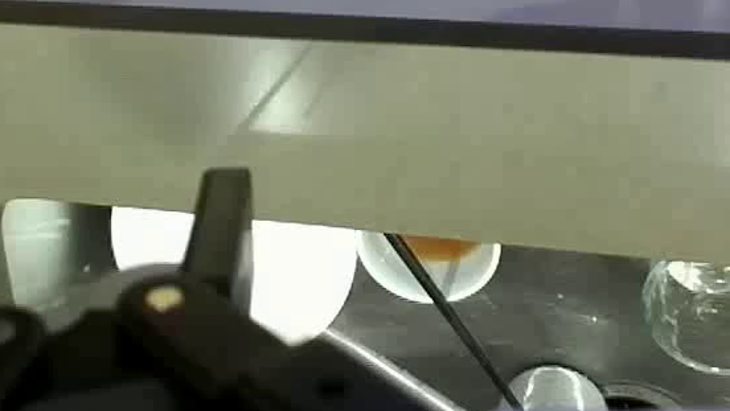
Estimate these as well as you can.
In the real scene, the surface at <616, 329> and the surface at <649, 91> are separated by 31.5 centimeters, point to point.
The surface at <233, 210> lies at a distance from the surface at <131, 221> of about 50.3 centimeters.
Between the surface at <233, 210> and the surface at <546, 122>, the one lying at greater depth is the surface at <546, 122>.
Of the pair the surface at <616, 329> and the surface at <649, 91>, the one farther out is the surface at <616, 329>.
